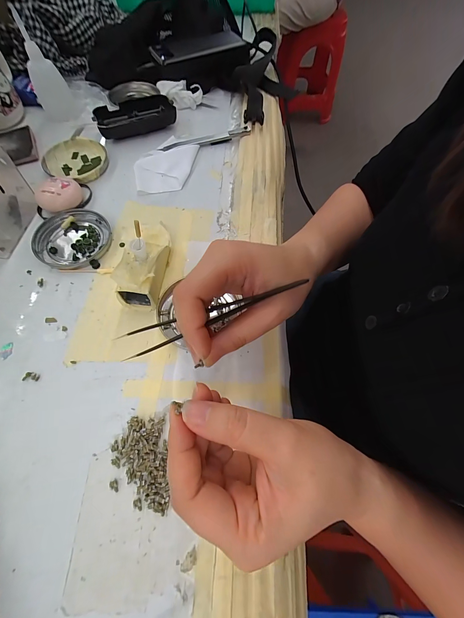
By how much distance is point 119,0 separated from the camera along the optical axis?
605 mm

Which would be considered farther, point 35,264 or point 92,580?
point 35,264

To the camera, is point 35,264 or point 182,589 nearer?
point 182,589

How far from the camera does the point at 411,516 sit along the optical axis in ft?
0.535

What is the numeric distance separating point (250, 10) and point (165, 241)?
2.124 ft

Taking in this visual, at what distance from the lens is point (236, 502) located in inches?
5.17

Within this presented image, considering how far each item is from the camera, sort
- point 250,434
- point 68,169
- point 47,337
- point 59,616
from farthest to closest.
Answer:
1. point 68,169
2. point 47,337
3. point 59,616
4. point 250,434

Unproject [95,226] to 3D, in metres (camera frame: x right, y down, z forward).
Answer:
(-0.159, -0.096, 0.307)

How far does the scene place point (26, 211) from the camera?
1.007 feet

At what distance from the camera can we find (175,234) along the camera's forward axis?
0.990 feet

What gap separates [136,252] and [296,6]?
1.667m

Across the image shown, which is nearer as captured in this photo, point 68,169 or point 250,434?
point 250,434

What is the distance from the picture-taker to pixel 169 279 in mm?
284

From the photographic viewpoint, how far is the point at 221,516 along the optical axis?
0.406ft

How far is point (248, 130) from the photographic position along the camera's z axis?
0.384 m

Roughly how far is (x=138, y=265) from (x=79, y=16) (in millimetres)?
530

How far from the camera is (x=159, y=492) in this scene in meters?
0.195

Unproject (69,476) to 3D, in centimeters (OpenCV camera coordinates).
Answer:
(-12.4, 12.8, 20.1)

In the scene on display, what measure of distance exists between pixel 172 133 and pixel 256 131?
0.404ft

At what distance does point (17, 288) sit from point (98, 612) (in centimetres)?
27.1

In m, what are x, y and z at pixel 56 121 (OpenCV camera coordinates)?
(-0.263, -0.281, 0.397)

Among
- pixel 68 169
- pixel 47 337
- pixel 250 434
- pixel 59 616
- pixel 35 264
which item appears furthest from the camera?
pixel 68 169

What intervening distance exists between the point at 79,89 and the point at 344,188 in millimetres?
431
